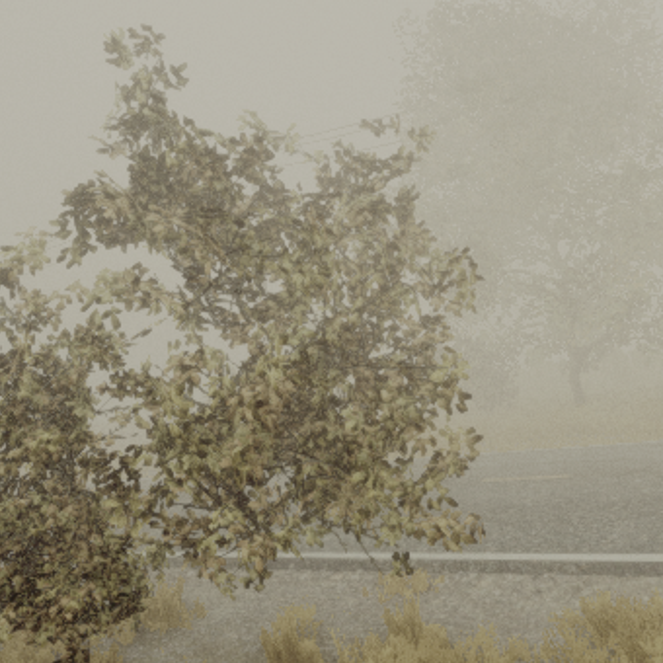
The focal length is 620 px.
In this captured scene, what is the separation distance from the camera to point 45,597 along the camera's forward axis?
561 centimetres

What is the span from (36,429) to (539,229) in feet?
63.2

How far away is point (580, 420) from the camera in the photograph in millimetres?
17980

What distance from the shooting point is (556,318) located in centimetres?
1851

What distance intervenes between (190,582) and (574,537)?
208 inches

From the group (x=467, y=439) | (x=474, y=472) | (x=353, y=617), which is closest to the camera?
(x=467, y=439)

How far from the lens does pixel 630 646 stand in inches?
200

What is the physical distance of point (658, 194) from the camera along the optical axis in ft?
54.4

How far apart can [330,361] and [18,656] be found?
4.48 metres

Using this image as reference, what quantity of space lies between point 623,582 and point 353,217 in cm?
475

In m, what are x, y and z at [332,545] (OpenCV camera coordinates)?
(0.01, 3.01, 9.47)

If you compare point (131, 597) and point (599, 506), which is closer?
point (131, 597)

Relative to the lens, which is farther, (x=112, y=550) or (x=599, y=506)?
(x=599, y=506)

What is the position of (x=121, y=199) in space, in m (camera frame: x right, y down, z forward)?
(-1.80, -1.15, 5.25)

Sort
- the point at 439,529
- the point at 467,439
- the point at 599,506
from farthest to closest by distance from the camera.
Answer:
the point at 599,506 > the point at 467,439 > the point at 439,529

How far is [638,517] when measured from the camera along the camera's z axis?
8303 millimetres

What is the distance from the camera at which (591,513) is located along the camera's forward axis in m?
8.76

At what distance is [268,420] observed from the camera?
500cm

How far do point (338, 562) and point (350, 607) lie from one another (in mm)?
1345

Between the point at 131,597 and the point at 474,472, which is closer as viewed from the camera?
the point at 131,597

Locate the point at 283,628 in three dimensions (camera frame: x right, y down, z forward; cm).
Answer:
(-44, 270, 615)

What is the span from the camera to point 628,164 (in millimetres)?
16240

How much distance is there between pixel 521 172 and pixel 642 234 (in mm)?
4258
